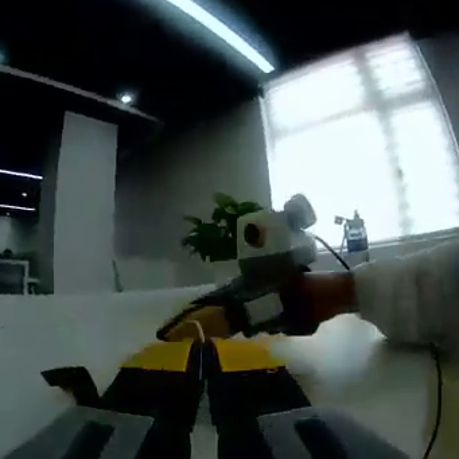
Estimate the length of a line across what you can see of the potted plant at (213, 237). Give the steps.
Actual span: about 23.0 cm
Edge pixels: (204, 261), (230, 197)
Span in pixels = sqrt((230 - 204)^2 + (261 - 197)^2) = 69 px
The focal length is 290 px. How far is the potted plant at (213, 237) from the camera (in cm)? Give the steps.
Depth = focal length * actual span / span in pixels = 290 * 23.0 / 69 = 96.7 cm
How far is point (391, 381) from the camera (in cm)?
17.2
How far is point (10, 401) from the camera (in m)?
0.153
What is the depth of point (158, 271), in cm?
159.9
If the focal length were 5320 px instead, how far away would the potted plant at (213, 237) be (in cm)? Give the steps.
Depth = focal length * actual span / span in pixels = 5320 * 23.0 / 69 = 1773.3 cm
